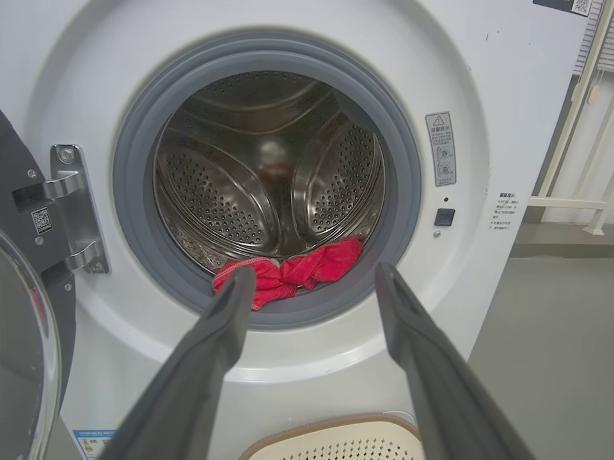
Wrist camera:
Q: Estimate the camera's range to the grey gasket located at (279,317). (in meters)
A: 0.404 m
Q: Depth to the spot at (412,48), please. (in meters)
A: 0.277 m
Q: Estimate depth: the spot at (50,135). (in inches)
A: 10.8 in
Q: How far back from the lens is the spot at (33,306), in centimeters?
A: 17.3 cm
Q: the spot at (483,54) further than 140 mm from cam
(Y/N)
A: Y
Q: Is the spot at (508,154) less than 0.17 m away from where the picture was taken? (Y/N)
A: N
